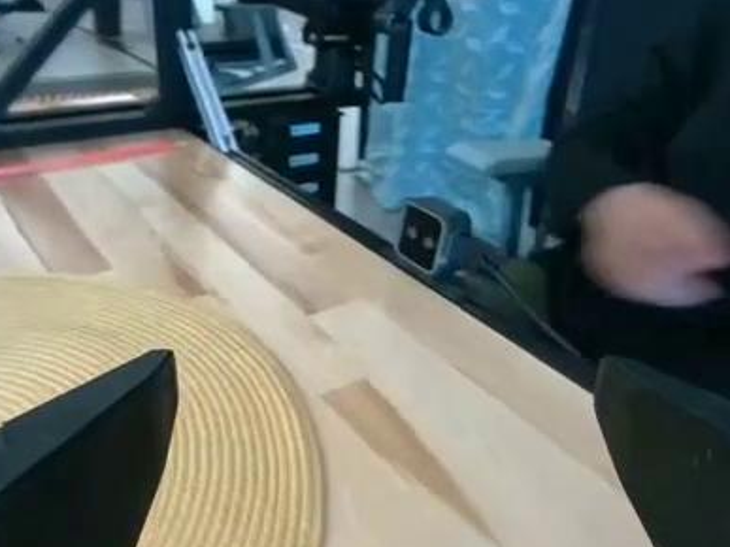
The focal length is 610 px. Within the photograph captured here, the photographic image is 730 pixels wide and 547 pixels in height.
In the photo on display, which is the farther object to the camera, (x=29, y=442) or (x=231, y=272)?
(x=231, y=272)

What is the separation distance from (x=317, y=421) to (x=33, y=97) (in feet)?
2.084

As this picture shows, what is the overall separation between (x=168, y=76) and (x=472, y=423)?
1.916ft

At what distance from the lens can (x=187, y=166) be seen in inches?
25.32

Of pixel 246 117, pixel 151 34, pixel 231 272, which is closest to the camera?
pixel 231 272

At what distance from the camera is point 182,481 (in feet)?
0.914

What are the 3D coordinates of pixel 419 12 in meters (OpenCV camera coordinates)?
(0.062, -0.298, 0.701)

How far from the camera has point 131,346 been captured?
1.193 ft

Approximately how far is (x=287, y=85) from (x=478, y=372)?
0.601 meters

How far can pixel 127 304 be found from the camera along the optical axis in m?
0.402

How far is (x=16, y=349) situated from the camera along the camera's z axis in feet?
1.151

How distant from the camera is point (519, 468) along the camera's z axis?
308 mm

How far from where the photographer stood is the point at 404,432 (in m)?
0.324

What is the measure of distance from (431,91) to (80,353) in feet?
6.524

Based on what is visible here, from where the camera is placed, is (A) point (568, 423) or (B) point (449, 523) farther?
(A) point (568, 423)

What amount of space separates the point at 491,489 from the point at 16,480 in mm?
266

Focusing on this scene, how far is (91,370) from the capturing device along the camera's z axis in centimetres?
34.1

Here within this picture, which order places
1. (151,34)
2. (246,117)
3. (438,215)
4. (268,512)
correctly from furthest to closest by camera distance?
(246,117) > (151,34) > (438,215) > (268,512)

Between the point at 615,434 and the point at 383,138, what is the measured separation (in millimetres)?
2288

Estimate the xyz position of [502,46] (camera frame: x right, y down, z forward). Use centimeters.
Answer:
(44.2, -73.2, 198.8)

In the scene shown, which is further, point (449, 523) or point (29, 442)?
point (449, 523)

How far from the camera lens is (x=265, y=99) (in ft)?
2.666

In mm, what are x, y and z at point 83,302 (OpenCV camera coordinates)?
(-188, 20, 400)
